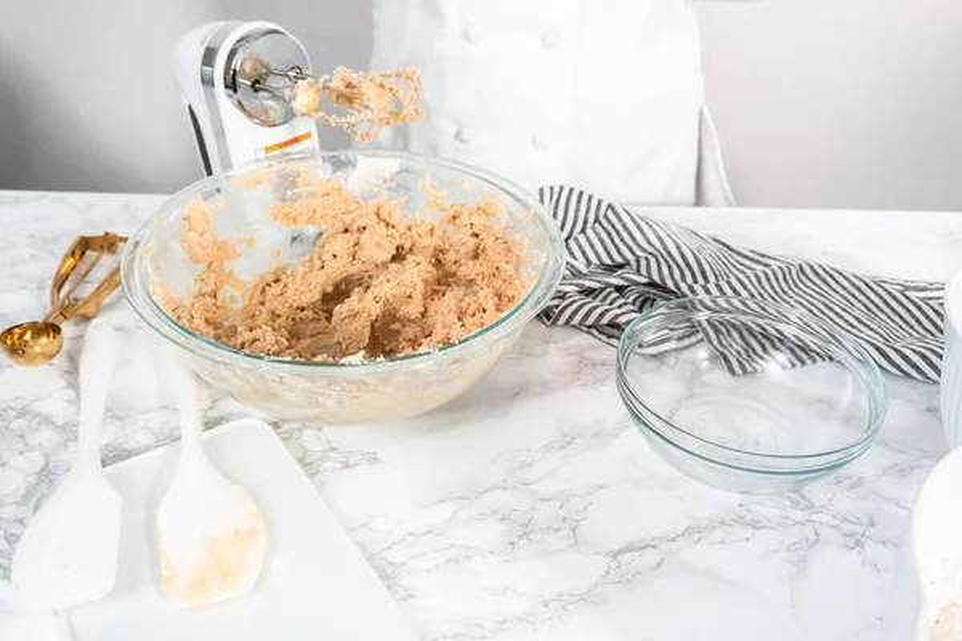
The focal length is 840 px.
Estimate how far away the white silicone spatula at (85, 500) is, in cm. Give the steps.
Edges: (100, 320), (57, 609)
Actual size ≈ 17.9 cm
Size in the image = √((100 - 57)² + (609 - 320)²) = 292 px
Depth = focal length · actual size / size in the image = 840 · 17.9 / 292 = 51.5 cm
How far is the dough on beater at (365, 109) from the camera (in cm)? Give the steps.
Edges: (291, 104), (422, 106)
Actual size ≈ 10.4 cm
Size in the image = √((422 - 291)² + (106 - 104)²) = 131 px
Depth = focal length · actual size / size in the image = 840 · 10.4 / 131 = 66.7 cm
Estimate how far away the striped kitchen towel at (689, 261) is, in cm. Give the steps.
Edges: (568, 258), (941, 355)
Actual size ≈ 34.5 cm
Size in the image = √((941 - 568)² + (355 - 258)²) = 385 px
Depth = focal length · actual size / size in the image = 840 · 34.5 / 385 = 75.3 cm
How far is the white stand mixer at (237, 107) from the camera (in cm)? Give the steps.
Edges: (225, 20), (259, 158)
Actual size ≈ 11.8 cm
Size in the image = √((259 - 225)² + (158 - 20)²) = 142 px
Depth = focal length · actual size / size in the image = 840 · 11.8 / 142 = 69.8 cm
